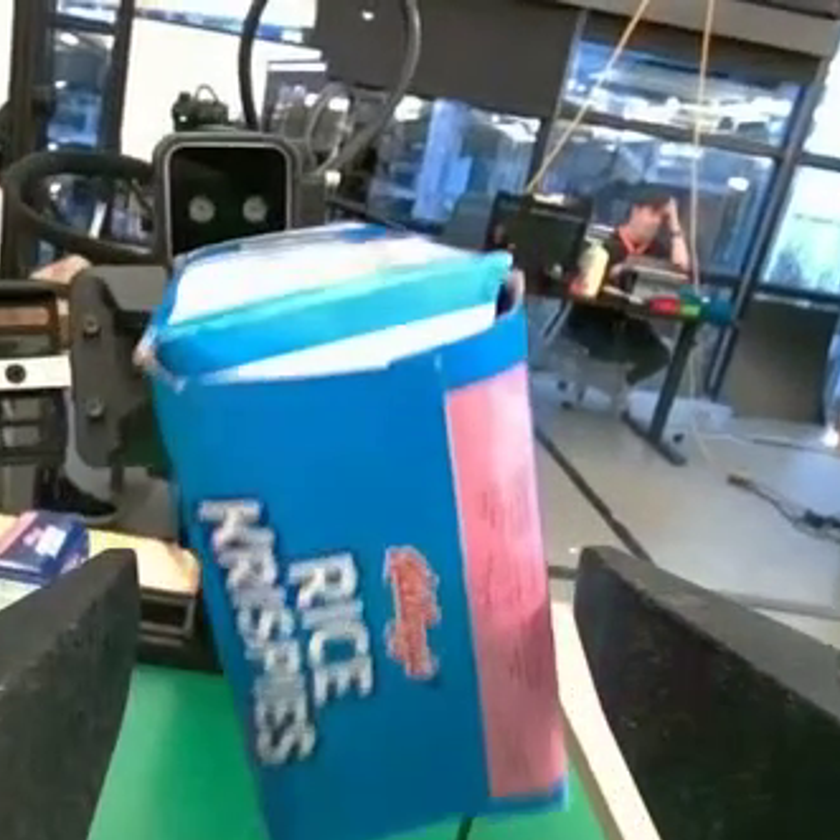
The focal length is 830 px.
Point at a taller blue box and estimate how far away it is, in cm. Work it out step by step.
Position in the image: (336, 341)
Opposite edges: (204, 569), (534, 488)
Apparent span = √((534 - 204)² + (569 - 488)²) = 340 px
Actual span ≈ 3.6 cm
Depth = focal length · actual span / apparent span = 830 · 3.6 / 340 = 8.8 cm
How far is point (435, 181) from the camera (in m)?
4.262
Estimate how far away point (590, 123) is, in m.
4.165
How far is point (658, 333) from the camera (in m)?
4.228
